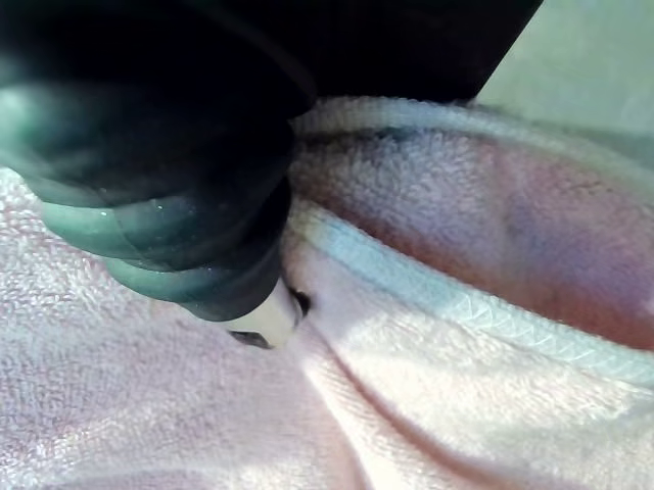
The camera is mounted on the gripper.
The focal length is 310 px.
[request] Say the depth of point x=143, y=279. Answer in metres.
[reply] 0.063 m.
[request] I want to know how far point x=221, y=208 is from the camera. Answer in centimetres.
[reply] 6.0 cm.
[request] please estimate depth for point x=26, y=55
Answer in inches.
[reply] 1.5 in.
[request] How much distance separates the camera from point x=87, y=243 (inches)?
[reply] 2.4 in.
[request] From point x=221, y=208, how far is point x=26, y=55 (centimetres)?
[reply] 3.3 cm.
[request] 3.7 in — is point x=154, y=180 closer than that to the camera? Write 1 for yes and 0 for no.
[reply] 1
